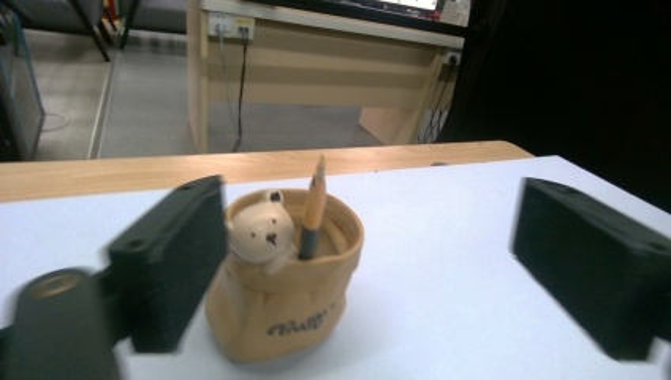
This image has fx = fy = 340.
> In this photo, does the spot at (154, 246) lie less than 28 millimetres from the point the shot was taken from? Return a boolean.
False
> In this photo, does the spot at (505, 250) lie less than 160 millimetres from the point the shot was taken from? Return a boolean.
False
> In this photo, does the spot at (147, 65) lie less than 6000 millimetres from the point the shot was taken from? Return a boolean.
True
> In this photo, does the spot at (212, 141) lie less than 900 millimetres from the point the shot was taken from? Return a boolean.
False
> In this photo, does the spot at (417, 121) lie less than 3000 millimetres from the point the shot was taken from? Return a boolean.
True
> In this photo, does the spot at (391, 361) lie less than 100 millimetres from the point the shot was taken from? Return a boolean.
False
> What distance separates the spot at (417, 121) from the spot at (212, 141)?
1115 millimetres
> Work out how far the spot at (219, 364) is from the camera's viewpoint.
191 millimetres
